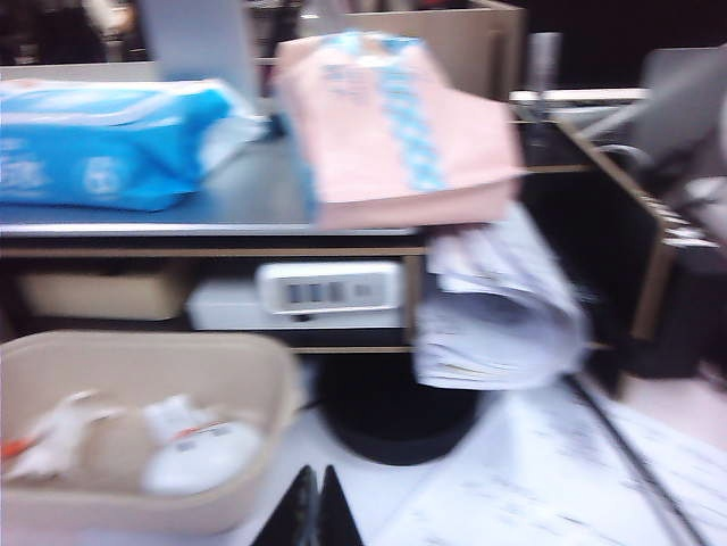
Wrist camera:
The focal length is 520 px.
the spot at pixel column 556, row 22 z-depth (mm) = 804
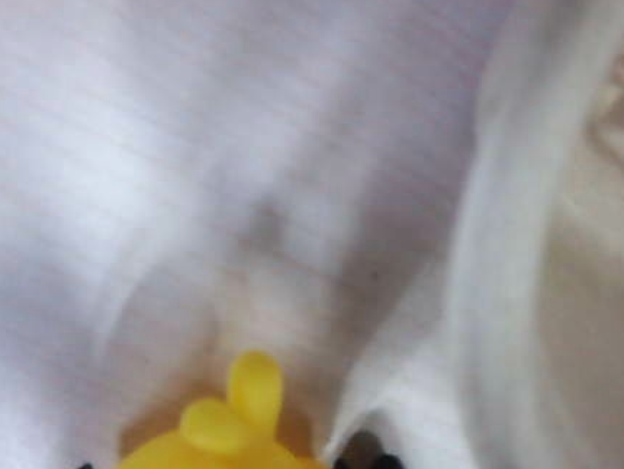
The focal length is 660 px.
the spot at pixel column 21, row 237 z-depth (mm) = 89
